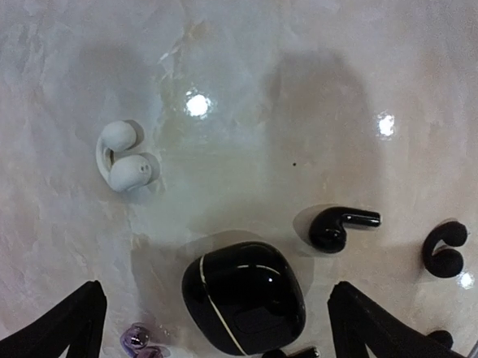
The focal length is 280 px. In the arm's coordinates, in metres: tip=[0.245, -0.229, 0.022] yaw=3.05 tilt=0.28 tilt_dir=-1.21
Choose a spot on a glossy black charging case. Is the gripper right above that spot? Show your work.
Glossy black charging case: pixel (242, 293)
Spot straight below the gripper: (216, 302)
Offset right in the image ≈ 0.009 m
Offset up in the image ≈ 0.005 m
Image right, in the arm's axes = (cos(yaw), sin(yaw)) = (cos(3.05), sin(3.05)) = (-0.996, 0.091)
Image up, in the arm's axes = (-sin(yaw), cos(yaw)) = (-0.091, -0.996)
Move = offset right · image right + offset up · image up = 0.009 · (-0.996, 0.091) + 0.005 · (-0.091, -0.996) = (-0.009, -0.004) m
Target = tip + move = (0.245, -0.229) + (-0.009, -0.004) = (0.236, -0.233) m
Distance to move = √((-0.009)² + (-0.004)²) = 0.010 m
Lined up (within 0.02 m)? 0.010 < 0.02, so yes
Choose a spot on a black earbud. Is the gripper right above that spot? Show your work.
Black earbud: pixel (327, 234)
Spot straight below the gripper: (216, 302)
Offset right in the image ≈ 0.039 m
Offset up in the image ≈ 0.025 m
Image right, in the arm's axes = (cos(yaw), sin(yaw)) = (cos(3.05), sin(3.05)) = (-0.996, 0.091)
Image up, in the arm's axes = (-sin(yaw), cos(yaw)) = (-0.091, -0.996)
Move = offset right · image right + offset up · image up = 0.039 · (-0.996, 0.091) + 0.025 · (-0.091, -0.996) = (-0.041, -0.021) m
Target = tip + move = (0.245, -0.229) + (-0.041, -0.021) = (0.204, -0.250) m
Distance to move = √((-0.041)² + (-0.021)²) = 0.046 m
Lined up (within 0.02 m)? 0.046 ≥ 0.02, so no
